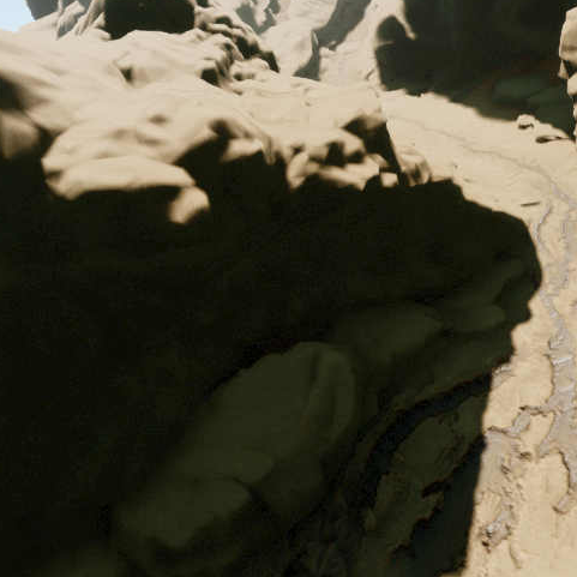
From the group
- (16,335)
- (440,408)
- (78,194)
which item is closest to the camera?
(78,194)

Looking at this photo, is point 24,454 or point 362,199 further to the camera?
point 362,199

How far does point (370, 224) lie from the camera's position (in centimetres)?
1158

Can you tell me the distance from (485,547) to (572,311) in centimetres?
737

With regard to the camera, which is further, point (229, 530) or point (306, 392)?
point (306, 392)

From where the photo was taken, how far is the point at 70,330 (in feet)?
26.6

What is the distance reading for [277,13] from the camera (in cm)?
4294

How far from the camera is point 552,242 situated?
1478 cm

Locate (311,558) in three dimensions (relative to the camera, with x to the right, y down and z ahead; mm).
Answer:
(436, 5895, 9201)

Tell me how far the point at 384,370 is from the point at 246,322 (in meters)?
4.32

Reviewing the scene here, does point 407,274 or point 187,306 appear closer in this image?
point 187,306

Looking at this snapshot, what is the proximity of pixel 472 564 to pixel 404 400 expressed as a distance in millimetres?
3570

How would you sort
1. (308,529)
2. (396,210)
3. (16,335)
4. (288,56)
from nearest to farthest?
(16,335), (308,529), (396,210), (288,56)

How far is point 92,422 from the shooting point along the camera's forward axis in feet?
29.6

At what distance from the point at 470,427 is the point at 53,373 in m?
10.0

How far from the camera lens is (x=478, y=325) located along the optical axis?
12.4m

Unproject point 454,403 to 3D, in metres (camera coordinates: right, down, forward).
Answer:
(4.26, 2.93, 10.87)

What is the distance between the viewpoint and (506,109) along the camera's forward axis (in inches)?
892

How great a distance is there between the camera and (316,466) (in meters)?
9.23

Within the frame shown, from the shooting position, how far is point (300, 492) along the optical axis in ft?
29.4

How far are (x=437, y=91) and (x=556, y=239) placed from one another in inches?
748

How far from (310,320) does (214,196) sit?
7058 mm

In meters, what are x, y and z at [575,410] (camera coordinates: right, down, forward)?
(6.40, 2.68, 9.67)
